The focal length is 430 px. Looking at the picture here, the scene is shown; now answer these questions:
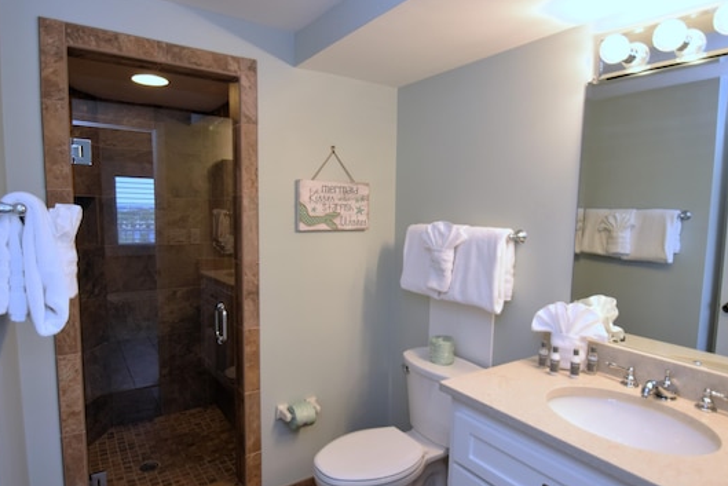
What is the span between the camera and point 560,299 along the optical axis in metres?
1.73

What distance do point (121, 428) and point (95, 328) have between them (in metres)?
0.71

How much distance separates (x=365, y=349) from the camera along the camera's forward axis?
8.44 ft

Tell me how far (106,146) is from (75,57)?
105cm

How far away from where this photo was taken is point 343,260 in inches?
96.0

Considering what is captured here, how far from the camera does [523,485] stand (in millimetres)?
1233

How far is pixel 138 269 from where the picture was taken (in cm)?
295

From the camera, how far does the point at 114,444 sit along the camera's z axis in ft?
9.01

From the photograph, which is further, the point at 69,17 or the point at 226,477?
the point at 226,477

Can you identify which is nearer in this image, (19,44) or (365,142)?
(19,44)

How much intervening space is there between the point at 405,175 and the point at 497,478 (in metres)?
1.64

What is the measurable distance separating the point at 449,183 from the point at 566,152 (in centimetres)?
64

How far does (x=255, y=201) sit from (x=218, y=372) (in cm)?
150

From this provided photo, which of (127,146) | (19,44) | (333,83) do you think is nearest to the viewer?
(19,44)

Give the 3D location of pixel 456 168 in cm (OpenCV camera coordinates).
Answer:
(47, -38, 218)

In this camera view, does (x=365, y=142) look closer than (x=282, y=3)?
No

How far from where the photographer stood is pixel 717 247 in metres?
1.33

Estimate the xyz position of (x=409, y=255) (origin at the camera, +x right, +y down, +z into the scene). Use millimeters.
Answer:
(240, 64, 2269)

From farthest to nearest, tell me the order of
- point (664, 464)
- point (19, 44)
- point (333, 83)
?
point (333, 83), point (19, 44), point (664, 464)

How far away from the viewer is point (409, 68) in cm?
216

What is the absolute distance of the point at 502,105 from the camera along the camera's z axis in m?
1.92

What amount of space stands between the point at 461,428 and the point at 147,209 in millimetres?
2447

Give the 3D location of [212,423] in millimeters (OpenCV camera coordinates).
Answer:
(-1031, 1231, 3003)
